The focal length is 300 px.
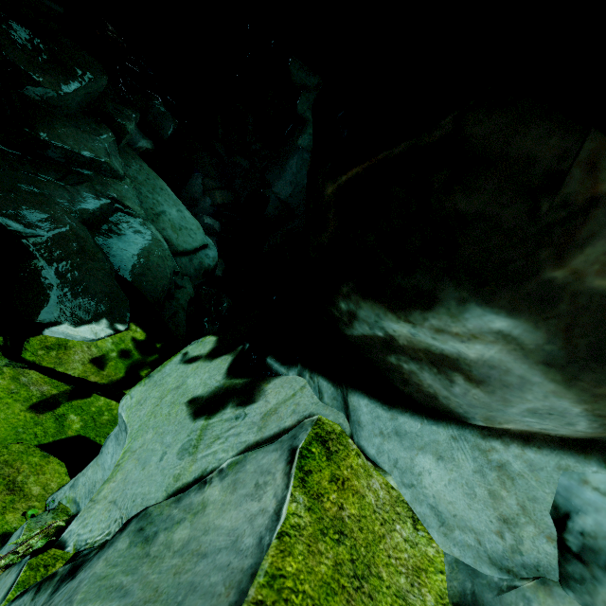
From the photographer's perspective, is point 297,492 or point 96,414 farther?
point 96,414

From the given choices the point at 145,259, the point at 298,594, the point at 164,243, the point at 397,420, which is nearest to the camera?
the point at 298,594

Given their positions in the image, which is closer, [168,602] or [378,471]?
[168,602]

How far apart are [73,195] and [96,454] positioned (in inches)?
290

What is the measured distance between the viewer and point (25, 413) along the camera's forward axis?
4.64m

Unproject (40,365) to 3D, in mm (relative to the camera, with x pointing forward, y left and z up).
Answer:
(5520, 4786, -1130)

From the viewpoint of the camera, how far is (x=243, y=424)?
203 cm

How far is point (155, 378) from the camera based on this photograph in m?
3.04

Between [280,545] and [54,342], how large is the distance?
6977mm

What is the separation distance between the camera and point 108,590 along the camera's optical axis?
991 mm

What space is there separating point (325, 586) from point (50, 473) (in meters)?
4.61

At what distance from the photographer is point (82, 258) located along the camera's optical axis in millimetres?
7383

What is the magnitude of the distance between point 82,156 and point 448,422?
12.4m

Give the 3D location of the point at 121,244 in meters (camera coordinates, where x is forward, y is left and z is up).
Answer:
(9.09, 5.44, 1.75)

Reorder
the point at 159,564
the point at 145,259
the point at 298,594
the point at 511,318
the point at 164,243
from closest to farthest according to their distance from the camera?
the point at 511,318 < the point at 298,594 < the point at 159,564 < the point at 145,259 < the point at 164,243

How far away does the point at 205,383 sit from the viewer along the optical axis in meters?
2.61

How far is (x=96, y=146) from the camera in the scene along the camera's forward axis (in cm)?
1034

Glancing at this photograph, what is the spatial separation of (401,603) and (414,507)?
13.0 inches

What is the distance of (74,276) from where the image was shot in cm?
688

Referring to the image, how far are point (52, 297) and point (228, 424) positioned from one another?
6.30 metres

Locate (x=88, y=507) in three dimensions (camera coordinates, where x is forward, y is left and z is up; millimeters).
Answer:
(2027, 1435, -1372)

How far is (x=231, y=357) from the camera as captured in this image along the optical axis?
2781 mm

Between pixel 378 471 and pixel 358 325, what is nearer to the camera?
pixel 358 325
